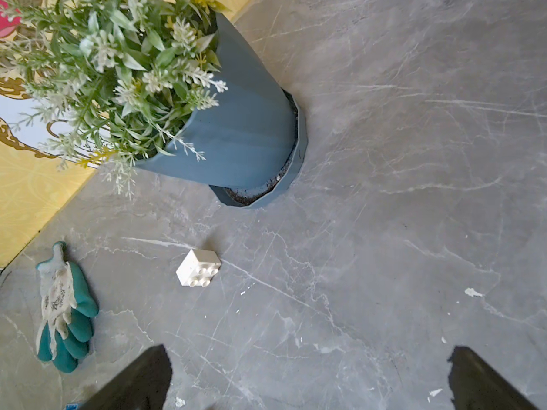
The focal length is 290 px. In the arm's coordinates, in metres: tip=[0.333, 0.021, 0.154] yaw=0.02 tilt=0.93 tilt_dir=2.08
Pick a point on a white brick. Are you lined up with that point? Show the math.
White brick: pixel (199, 274)
Where the gripper would land if lowered vertically: (413, 329)
Error right in the image ≈ -0.214 m
Error up in the image ≈ 0.043 m
Image right, in the arm's axes = (cos(yaw), sin(yaw)) = (cos(0.02), sin(0.02)) = (1.000, 0.020)
Image up, in the arm's axes = (-sin(yaw), cos(yaw)) = (-0.020, 1.000)
Move = error right × image right + error up × image up = -0.214 × (1.000, 0.020) + 0.043 × (-0.020, 1.000) = (-0.215, 0.039) m
Goal = tip + move = (0.333, 0.021) + (-0.215, 0.039) = (0.118, 0.060) m
Distance to move = √((-0.215)² + 0.039²) = 0.219 m
Lined up (within 0.02 m)? 0.219 ≥ 0.02, so no
